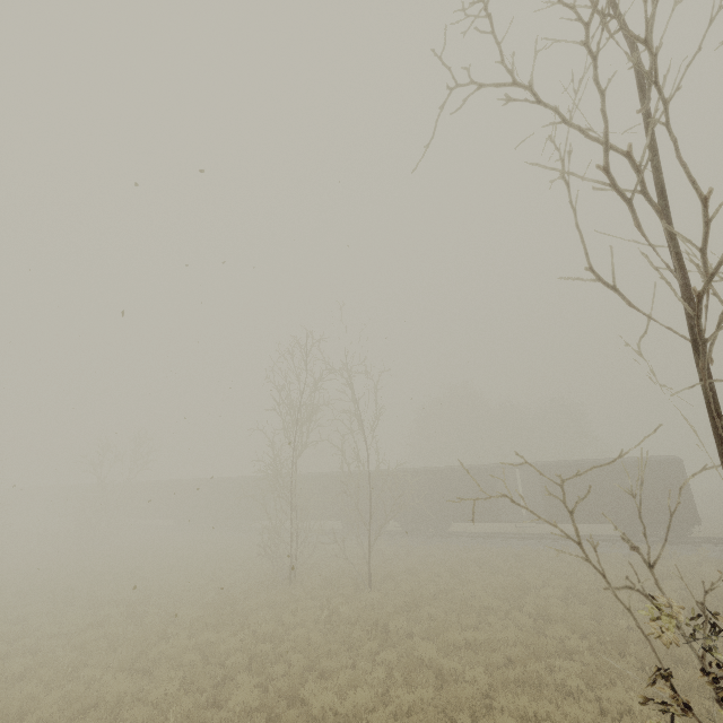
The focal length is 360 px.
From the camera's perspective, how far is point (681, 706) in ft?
9.96

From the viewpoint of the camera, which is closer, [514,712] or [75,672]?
[514,712]

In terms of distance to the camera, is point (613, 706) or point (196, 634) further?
point (196, 634)

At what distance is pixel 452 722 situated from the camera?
7930 mm

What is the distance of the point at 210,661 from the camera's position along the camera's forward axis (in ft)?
34.1

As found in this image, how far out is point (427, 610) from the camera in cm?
1364

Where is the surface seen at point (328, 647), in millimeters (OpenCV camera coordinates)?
(-958, 8231, 10391)

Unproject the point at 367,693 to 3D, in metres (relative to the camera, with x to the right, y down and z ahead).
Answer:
(0.14, 7.49, 8.16)

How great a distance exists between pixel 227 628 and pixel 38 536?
110 feet

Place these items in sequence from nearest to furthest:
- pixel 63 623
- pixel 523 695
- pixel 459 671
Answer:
pixel 523 695
pixel 459 671
pixel 63 623

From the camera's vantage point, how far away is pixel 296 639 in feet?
35.0

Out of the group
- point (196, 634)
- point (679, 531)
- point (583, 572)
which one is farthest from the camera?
point (679, 531)

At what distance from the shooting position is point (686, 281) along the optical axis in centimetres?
298

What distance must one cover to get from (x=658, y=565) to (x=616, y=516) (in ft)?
16.6

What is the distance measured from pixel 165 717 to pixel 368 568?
9.54 m

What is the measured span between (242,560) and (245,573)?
3.99m

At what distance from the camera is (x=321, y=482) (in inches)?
1222

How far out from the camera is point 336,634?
11.8 meters

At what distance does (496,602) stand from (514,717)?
6.39m

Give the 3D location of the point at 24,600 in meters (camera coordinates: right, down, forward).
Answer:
(-15.90, 11.27, 17.05)

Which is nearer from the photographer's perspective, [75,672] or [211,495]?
[75,672]

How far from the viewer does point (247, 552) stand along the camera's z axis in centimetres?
2478

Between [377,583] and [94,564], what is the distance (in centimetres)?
1899
